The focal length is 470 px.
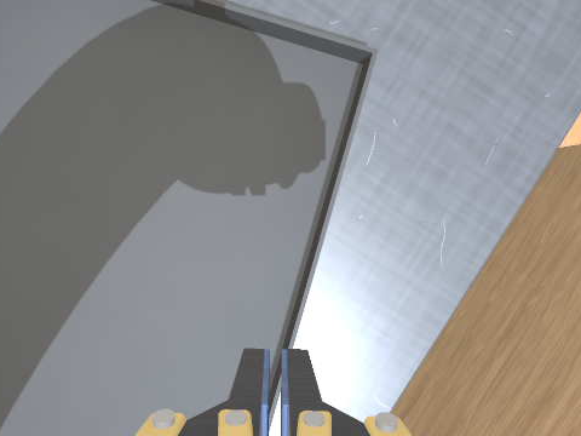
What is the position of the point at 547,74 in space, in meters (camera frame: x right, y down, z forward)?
(0.157, -0.088, 0.294)

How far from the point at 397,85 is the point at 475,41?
54 millimetres

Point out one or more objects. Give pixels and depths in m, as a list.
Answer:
- tray [108, 211]: 0.274 m

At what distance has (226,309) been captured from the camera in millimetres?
282

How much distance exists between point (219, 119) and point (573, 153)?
843 millimetres

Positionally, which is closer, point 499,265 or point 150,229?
point 150,229

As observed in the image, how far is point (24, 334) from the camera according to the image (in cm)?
27.3

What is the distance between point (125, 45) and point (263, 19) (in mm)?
83

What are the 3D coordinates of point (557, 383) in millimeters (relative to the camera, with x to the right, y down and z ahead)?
(345, 214, 624)

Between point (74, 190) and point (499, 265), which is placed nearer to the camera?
point (74, 190)

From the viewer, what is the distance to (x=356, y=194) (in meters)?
0.288

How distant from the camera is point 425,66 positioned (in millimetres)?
288

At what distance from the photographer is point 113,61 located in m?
0.271

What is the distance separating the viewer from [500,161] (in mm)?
294

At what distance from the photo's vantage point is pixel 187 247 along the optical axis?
279mm

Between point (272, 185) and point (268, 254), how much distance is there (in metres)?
0.041

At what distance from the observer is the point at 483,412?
2.348 ft
